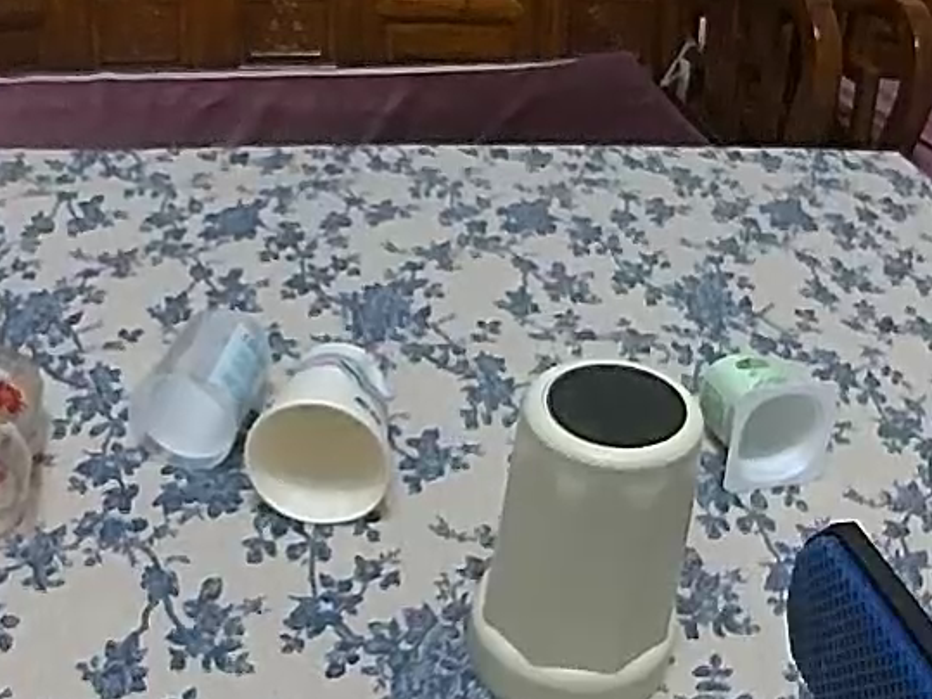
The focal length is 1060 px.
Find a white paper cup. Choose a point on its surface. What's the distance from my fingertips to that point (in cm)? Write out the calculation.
Where the fingertips would meet: at (363, 518), depth ≈ 13.1 cm
White paper cup: at (324, 452), depth ≈ 51.2 cm
Forward = object depth - fingertip depth = 51.2 - 13.1 = 38.1 cm
Right of the fingertips ≈ -2.0 cm
Down from the fingertips ≈ 6.8 cm
Straight-line distance = sqrt(forward^2 + right^2 + down^2) = sqrt(38.1^2 + (-2.0)^2 + 6.8^2) = 38.8 cm
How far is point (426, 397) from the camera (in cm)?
62.2
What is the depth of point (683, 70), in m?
1.438
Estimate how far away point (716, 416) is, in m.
0.561
